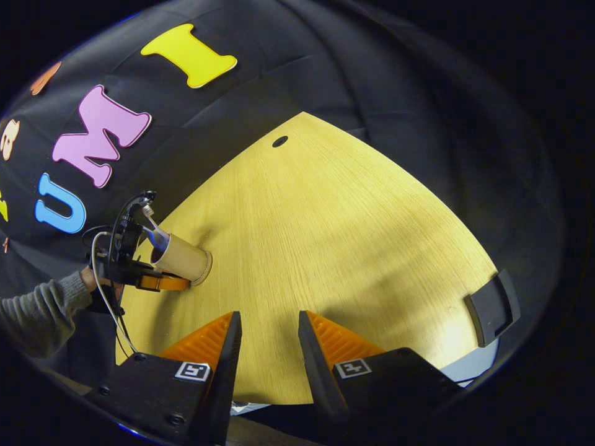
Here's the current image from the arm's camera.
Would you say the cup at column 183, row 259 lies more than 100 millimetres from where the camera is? Yes
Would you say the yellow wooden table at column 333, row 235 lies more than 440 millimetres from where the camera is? No
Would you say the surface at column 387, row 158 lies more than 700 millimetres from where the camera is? No
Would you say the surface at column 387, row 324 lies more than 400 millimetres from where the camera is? No
